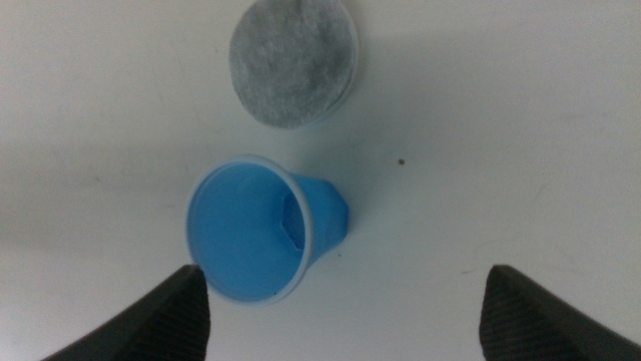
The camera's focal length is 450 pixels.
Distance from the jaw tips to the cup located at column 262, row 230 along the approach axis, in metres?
Roughly 0.131m.
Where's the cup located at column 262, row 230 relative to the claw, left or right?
Left.
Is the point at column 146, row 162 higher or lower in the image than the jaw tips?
Higher.
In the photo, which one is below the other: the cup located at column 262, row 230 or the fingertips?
The fingertips.
